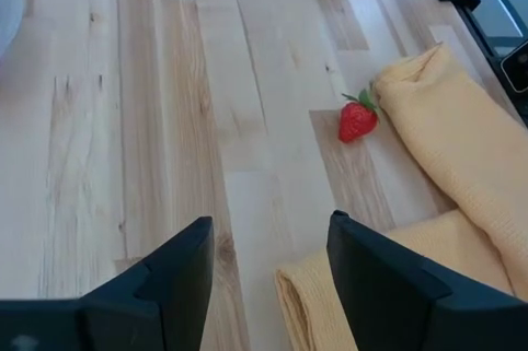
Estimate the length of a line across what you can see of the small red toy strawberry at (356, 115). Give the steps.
Actual size ≈ 2.8 cm
Opposite edges: (341, 119), (375, 111)
Size in the image = √((375 − 341)² + (119 − 111)²) = 35 px
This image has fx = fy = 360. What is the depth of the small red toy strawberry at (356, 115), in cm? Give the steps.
Depth = focal length × actual size / size in the image = 360 × 2.8 / 35 = 28.8 cm
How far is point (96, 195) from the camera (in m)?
0.26
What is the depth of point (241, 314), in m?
0.24
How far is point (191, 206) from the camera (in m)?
0.27
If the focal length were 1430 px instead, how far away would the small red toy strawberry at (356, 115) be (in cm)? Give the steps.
Depth = focal length × actual size / size in the image = 1430 × 2.8 / 35 = 114.4 cm
